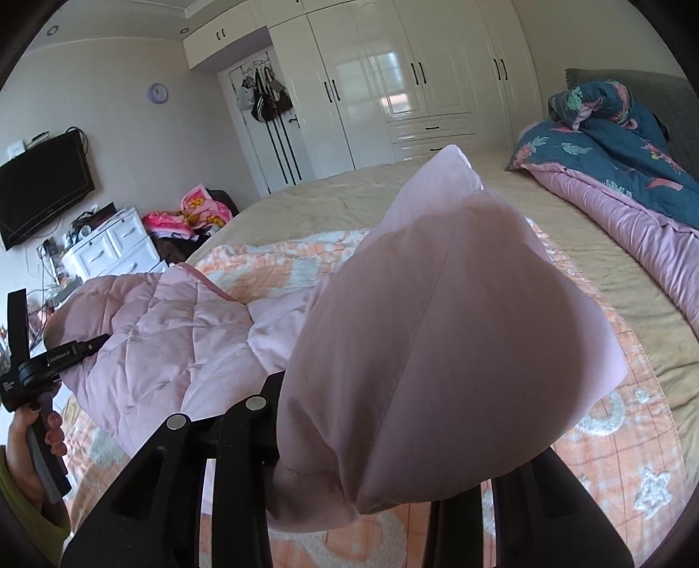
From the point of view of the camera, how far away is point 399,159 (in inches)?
88.67

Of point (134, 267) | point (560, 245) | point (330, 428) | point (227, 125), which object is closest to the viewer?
point (330, 428)

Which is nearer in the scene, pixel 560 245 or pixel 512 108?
pixel 560 245

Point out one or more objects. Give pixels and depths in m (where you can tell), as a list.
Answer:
- beige bed (306,210): 1.002 m
- wall television (44,184)

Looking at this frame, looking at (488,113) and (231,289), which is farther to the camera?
(488,113)

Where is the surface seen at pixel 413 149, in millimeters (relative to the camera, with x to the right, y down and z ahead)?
(597, -1260, 2172)

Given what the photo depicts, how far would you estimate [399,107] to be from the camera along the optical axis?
6.441ft

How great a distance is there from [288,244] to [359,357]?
0.645 meters

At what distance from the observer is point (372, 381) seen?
0.063 m

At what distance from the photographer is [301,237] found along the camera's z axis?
76.7cm

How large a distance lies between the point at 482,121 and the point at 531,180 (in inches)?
64.44

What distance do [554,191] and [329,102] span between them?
7.020ft

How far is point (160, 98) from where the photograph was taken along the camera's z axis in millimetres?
1540

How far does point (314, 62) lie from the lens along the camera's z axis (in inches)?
70.23

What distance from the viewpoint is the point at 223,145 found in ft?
8.326

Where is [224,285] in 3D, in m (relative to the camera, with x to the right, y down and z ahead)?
(-0.315, -0.004, 0.632)

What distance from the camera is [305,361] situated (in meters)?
0.076

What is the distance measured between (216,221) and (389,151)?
1.641 metres
